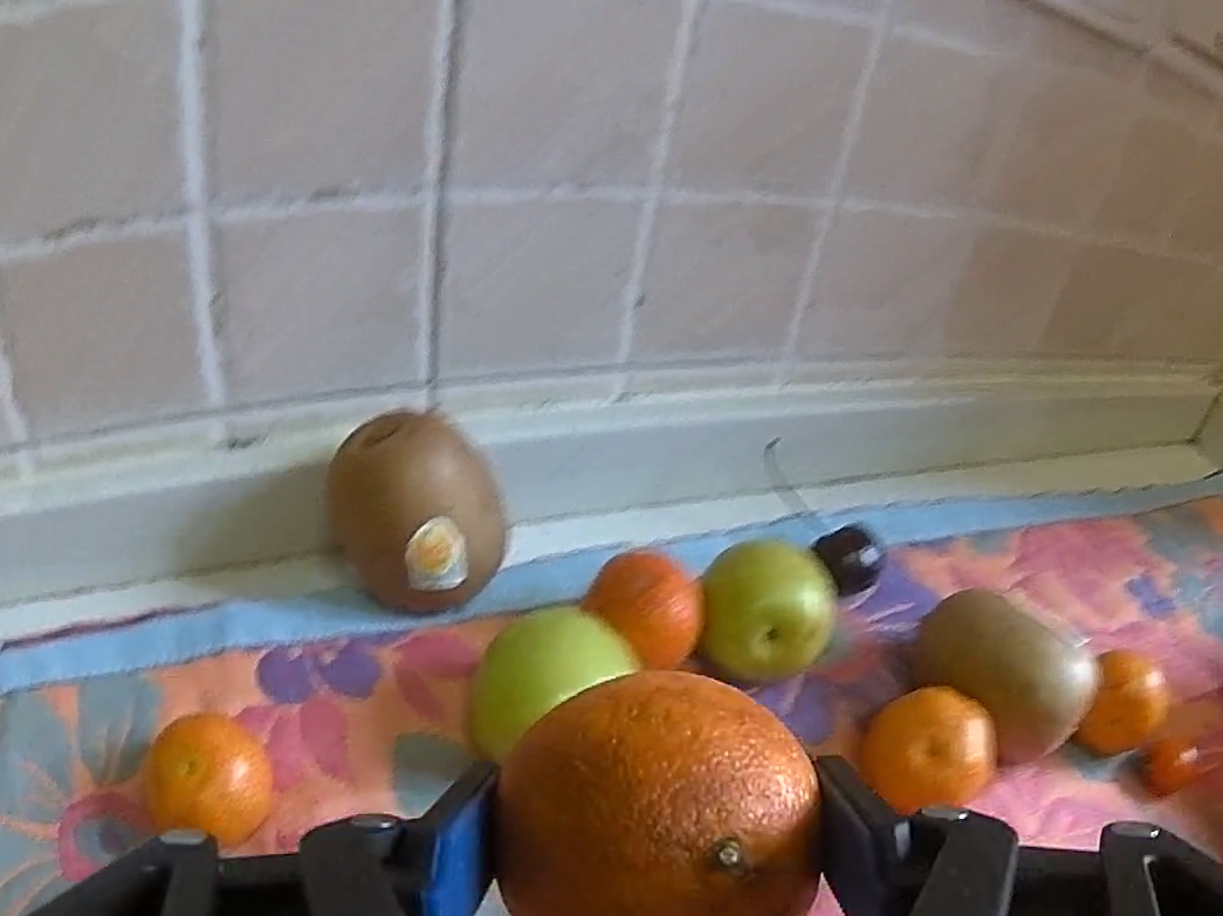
### How wide does the hand have to open to take the green apple at column 767, row 591? Answer in cm. Leave out the unit.
4.3

